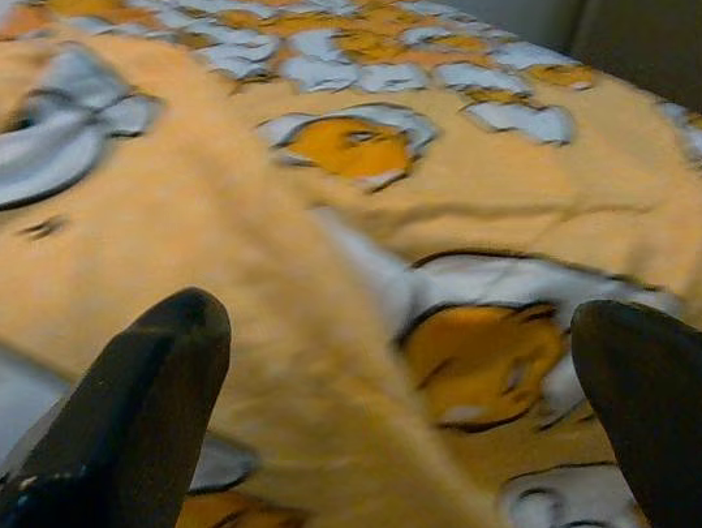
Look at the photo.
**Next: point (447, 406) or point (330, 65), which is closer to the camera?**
point (447, 406)

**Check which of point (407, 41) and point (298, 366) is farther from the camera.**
point (407, 41)

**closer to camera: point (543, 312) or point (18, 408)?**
point (18, 408)

